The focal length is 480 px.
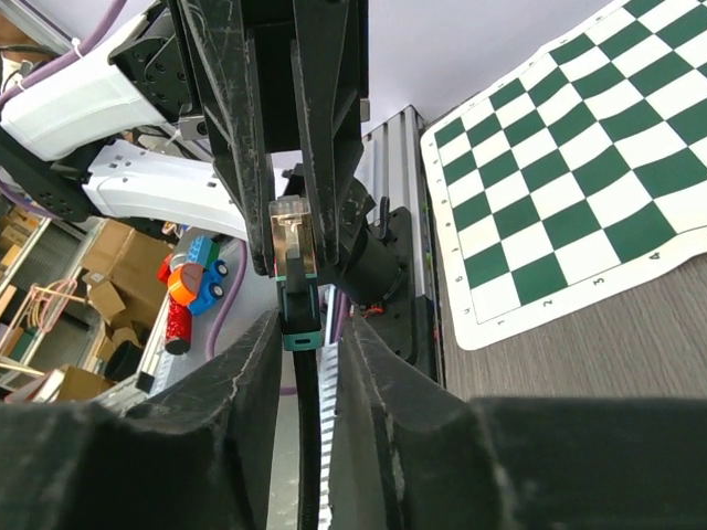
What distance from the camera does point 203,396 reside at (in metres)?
0.078

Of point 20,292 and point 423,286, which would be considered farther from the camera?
point 20,292

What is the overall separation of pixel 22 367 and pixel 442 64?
3.683 meters

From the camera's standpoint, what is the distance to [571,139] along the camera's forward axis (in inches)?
17.30

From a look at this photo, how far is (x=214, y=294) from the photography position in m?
0.735

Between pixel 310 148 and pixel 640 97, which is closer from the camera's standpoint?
pixel 310 148

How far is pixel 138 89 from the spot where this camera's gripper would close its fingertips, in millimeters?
235

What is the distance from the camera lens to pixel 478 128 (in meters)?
0.543

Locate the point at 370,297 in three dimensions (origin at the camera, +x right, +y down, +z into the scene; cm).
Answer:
(1.5, 3.1, 46.0)

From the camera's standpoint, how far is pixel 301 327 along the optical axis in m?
0.133

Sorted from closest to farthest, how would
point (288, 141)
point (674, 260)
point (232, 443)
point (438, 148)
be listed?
point (232, 443)
point (288, 141)
point (674, 260)
point (438, 148)

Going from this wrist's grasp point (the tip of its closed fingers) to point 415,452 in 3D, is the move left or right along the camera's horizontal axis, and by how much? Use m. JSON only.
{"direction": "right", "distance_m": 0.020}

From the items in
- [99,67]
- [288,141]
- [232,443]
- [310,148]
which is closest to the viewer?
[232,443]

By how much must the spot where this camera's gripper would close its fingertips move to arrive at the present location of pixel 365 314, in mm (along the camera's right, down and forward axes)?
(25, 31, 325)

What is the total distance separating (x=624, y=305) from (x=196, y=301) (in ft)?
1.924

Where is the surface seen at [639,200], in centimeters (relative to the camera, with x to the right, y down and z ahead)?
(20.7, -4.7, 36.2)

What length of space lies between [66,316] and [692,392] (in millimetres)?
4312

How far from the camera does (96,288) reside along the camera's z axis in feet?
9.162

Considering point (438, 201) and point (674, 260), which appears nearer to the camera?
point (674, 260)

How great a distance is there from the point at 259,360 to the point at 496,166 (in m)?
0.438

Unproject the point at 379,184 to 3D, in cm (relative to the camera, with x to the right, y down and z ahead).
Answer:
(3.2, -10.3, 62.1)

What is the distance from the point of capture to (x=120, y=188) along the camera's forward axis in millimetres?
416

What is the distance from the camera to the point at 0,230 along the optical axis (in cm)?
363.0

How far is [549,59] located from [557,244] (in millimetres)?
252

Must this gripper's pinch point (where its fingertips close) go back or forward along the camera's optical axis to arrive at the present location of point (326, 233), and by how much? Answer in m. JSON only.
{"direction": "back", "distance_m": 0.018}

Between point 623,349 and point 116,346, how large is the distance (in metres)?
3.102

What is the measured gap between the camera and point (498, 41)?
614 millimetres
